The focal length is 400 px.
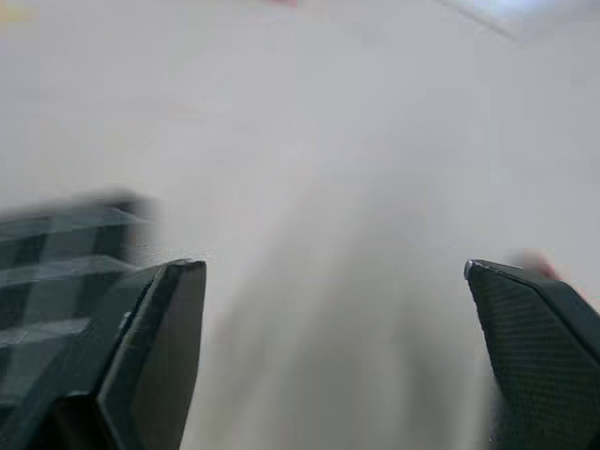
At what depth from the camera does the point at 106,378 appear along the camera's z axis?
5.4cm

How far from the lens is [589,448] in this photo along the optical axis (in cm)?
6.0

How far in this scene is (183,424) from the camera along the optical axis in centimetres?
7.4

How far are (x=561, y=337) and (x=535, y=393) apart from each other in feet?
0.047

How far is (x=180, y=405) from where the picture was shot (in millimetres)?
72

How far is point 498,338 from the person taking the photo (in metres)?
0.088

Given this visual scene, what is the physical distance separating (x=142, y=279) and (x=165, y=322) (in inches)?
0.53

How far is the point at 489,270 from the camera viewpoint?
9.2cm

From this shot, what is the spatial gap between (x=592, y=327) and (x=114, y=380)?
0.074 meters

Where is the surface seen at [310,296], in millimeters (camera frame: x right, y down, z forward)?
(5, 31, 175)

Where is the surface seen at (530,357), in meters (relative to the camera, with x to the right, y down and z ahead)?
(0.043, 0.025, 0.075)

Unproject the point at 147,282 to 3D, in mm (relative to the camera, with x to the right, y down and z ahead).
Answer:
(-29, 11, 74)

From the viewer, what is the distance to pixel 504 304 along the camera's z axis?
85mm

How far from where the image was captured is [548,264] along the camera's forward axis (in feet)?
0.613

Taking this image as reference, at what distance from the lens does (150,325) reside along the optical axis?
6.3 centimetres
